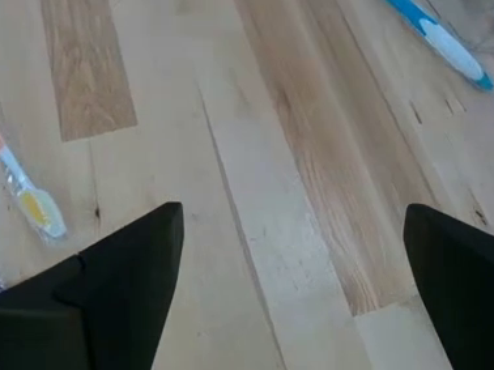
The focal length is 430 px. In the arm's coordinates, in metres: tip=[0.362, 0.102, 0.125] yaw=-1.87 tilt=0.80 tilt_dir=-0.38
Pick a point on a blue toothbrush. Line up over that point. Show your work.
Blue toothbrush: pixel (405, 7)
Spot straight below the gripper: (253, 288)
Offset right in the picture: about 0.113 m
Offset up in the picture: about 0.202 m
Picture right, in the arm's axes = (cos(yaw), sin(yaw)) = (cos(-1.87), sin(-1.87)) = (-0.295, -0.956)
Picture up, in the arm's axes = (-sin(yaw), cos(yaw)) = (0.956, -0.295)
Move = offset right * picture right + offset up * picture up = 0.113 * (-0.295, -0.956) + 0.202 * (0.956, -0.295) = (0.160, -0.168) m
Target = tip + move = (0.362, 0.102) + (0.160, -0.168) = (0.522, -0.066) m
Distance to move = sqrt(0.160^2 + (-0.168)^2) = 0.232 m
Lined up before the move (within 0.02 m)? 0.232 >= 0.02, so no
